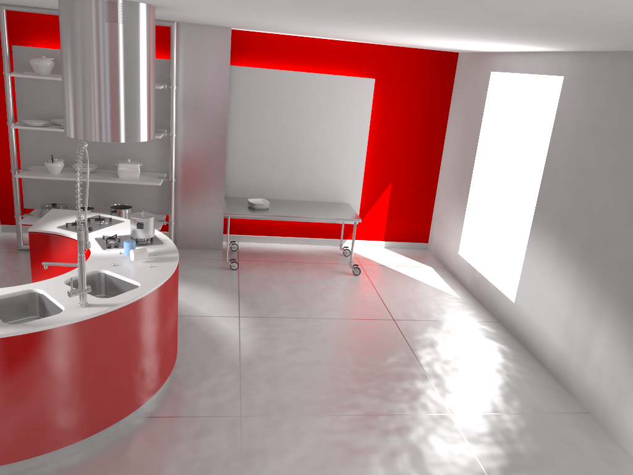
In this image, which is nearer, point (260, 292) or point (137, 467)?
point (137, 467)

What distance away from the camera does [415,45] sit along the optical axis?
6.06m

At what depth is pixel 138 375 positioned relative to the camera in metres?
3.48

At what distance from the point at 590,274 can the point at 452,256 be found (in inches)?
103

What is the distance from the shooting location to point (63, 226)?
4.42m

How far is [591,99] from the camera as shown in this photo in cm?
427

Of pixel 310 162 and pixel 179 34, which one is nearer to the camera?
pixel 179 34

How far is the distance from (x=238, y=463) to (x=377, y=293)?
300cm

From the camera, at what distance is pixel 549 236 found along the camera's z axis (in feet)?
15.6

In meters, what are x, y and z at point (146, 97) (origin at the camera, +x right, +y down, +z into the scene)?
(-1.24, -1.02, 3.98)

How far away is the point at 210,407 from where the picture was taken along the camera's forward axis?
378 centimetres

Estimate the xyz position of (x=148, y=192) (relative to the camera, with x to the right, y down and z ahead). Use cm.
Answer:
(-201, -53, 654)

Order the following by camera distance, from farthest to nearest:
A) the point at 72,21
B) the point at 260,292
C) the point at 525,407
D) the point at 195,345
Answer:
the point at 260,292, the point at 195,345, the point at 525,407, the point at 72,21

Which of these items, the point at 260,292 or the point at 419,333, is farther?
the point at 260,292

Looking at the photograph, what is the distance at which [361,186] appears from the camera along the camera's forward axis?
6885mm

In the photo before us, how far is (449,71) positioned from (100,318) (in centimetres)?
540

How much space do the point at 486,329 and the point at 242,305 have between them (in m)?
2.39

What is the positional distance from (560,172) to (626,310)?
1.34 m

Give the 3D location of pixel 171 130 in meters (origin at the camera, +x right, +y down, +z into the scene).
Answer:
(-1.59, -1.18, 6.02)

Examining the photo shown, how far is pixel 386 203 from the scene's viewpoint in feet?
24.0

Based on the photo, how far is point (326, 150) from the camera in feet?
21.9

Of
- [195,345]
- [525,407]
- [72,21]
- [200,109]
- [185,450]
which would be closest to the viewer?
[185,450]

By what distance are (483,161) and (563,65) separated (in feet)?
5.67
